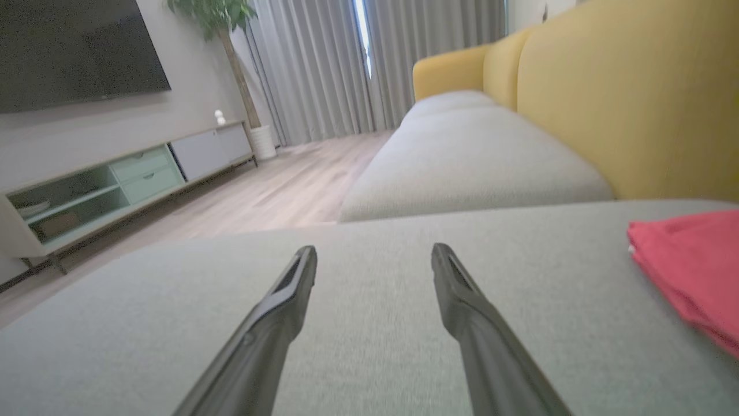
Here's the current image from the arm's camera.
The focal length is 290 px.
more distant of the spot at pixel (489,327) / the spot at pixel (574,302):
the spot at pixel (574,302)
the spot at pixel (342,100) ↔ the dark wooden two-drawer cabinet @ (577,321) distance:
not in frame
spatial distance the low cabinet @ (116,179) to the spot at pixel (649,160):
245.6 cm
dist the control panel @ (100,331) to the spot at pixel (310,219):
not found
